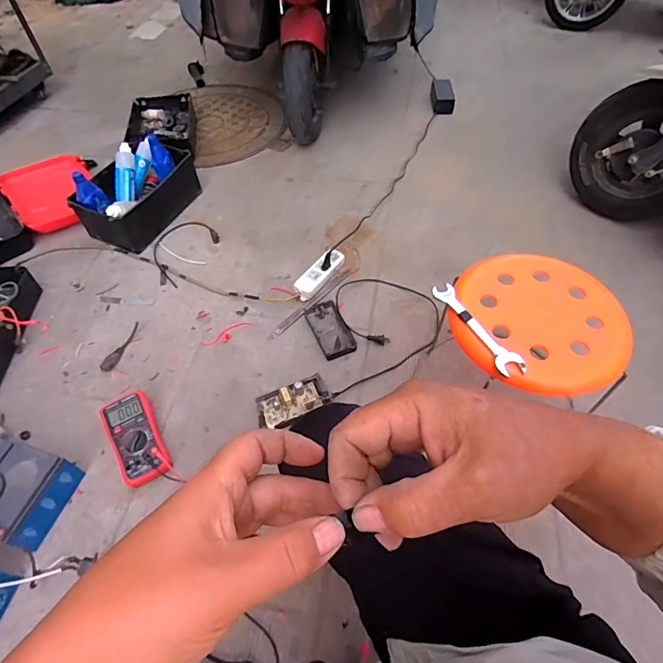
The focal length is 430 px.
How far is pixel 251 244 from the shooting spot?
1.220m

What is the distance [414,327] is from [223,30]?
1224mm

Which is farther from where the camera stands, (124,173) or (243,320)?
(124,173)

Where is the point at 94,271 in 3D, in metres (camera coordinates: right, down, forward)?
(-0.644, -0.163, 1.166)

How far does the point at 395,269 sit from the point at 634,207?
645 millimetres

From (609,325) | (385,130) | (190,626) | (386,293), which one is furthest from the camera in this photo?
(385,130)

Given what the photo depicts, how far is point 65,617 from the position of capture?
160mm

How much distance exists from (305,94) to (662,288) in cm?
108.9

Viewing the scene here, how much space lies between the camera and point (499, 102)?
5.029 ft

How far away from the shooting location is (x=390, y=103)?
5.308 ft

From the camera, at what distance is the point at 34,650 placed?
156mm

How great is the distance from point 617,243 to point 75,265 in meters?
1.436

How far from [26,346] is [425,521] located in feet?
3.747

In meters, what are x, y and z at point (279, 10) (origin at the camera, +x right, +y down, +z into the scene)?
(-0.161, -0.995, 1.332)

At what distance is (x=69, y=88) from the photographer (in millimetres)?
1771

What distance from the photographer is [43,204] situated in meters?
1.292

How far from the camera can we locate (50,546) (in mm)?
769

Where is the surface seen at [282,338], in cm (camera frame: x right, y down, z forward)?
(-11.7, 1.7, 102.8)

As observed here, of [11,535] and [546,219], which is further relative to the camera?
[546,219]

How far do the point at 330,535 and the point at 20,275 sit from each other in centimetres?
118.2

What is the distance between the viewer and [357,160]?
1.481m

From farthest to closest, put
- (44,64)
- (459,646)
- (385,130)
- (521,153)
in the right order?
(44,64) → (385,130) → (521,153) → (459,646)

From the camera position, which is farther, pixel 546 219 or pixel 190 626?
pixel 546 219
